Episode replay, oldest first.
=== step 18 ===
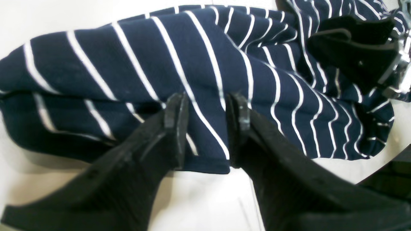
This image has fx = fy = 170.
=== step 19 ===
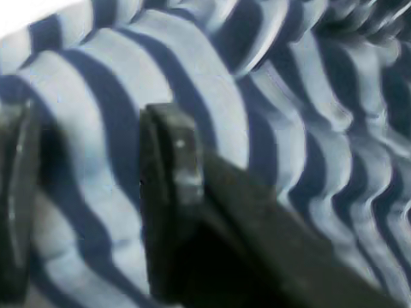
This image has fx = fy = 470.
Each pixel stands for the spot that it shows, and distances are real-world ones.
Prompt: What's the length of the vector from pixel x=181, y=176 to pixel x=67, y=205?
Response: I get 6.4 centimetres.

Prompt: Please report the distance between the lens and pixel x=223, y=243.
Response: About 7.5 centimetres.

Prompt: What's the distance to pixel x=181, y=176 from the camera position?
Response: The camera is 8.3 centimetres from pixel x=181, y=176.

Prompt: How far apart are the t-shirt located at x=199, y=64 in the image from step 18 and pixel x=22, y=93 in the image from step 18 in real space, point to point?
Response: They're about 11.1 centimetres apart.

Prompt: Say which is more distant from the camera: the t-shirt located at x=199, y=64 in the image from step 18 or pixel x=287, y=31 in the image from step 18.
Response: My answer is pixel x=287, y=31 in the image from step 18.

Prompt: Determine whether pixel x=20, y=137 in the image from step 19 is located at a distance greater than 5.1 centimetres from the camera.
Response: Yes

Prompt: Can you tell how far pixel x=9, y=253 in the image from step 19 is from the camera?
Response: That's 8.2 centimetres.

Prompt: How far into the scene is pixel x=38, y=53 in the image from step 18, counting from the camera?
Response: I'd estimate 9.8 centimetres.

